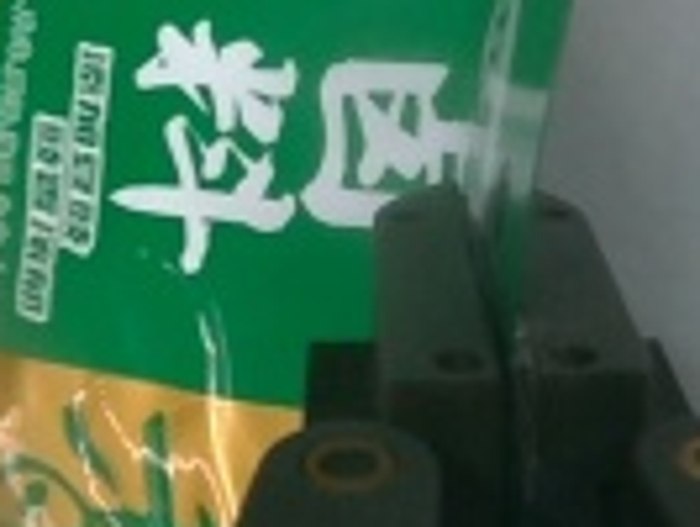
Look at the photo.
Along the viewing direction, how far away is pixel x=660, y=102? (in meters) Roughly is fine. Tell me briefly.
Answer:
It's 0.14 m away.
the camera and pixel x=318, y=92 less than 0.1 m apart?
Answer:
no
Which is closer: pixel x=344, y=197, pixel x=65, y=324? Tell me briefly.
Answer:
Looks like pixel x=344, y=197.
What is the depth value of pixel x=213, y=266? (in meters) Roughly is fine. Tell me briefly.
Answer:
Maybe 0.15 m.
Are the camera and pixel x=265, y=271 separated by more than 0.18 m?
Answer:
no
